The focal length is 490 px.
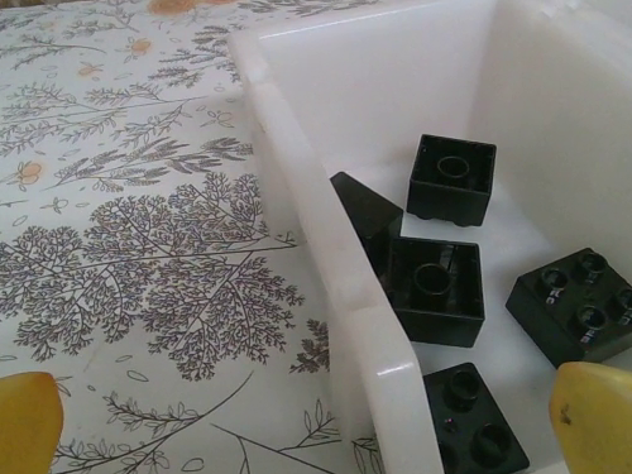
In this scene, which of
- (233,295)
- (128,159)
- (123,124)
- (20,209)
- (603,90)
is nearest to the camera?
(603,90)

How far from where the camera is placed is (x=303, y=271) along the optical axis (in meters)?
0.204

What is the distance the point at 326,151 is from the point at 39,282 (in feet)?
0.449

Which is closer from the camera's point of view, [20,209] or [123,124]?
[20,209]

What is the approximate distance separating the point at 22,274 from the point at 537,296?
0.674 feet

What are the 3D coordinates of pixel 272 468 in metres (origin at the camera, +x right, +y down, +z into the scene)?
(-0.014, 0.072, 0.156)

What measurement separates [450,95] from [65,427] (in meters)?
0.200

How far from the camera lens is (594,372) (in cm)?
8.6

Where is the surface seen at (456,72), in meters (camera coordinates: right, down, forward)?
(0.061, -0.071, 0.212)

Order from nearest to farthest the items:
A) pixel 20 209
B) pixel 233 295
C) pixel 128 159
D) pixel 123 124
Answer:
pixel 233 295, pixel 20 209, pixel 128 159, pixel 123 124

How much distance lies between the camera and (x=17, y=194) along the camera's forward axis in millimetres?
241

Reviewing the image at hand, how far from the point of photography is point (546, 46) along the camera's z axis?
177 mm

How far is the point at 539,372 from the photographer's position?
172 mm

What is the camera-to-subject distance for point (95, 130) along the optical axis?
10.75 inches

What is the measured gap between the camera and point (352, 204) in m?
0.183

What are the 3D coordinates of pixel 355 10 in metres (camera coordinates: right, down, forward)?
(0.015, -0.087, 0.185)

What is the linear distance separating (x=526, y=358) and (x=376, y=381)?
10.3cm

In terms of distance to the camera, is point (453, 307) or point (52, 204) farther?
point (52, 204)

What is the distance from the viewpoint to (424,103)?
21.8cm

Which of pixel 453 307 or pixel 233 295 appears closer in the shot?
pixel 453 307

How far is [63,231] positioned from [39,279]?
1.07 inches

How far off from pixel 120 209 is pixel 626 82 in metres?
0.208

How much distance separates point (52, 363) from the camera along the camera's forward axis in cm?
18.1
